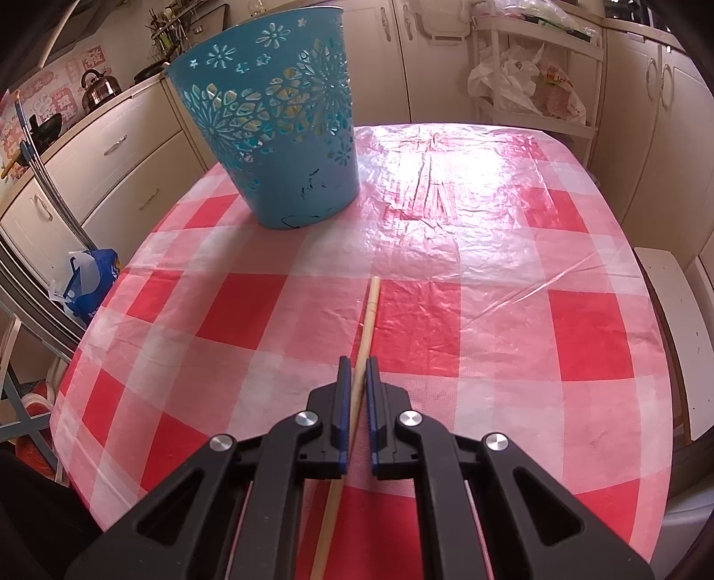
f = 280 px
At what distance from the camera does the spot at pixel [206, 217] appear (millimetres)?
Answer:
255 mm
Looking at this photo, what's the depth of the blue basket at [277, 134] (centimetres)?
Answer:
14.1 cm
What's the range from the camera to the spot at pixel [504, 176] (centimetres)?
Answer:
20.5 cm
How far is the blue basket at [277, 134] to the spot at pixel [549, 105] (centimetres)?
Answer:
92.4 cm
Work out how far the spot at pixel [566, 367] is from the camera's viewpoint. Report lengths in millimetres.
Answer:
107 mm
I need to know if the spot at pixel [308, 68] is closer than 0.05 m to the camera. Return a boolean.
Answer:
false
